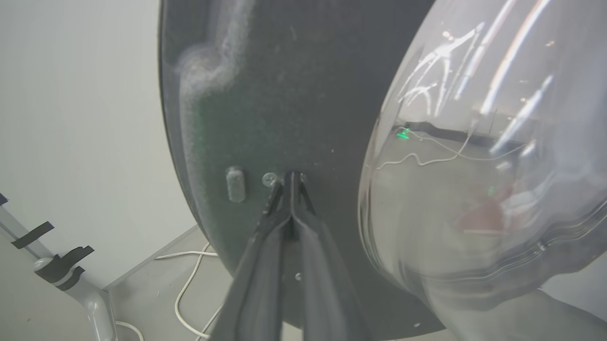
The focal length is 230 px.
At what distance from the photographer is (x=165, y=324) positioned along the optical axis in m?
0.597

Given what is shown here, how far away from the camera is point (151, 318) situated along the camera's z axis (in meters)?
0.616

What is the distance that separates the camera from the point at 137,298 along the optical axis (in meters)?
0.670
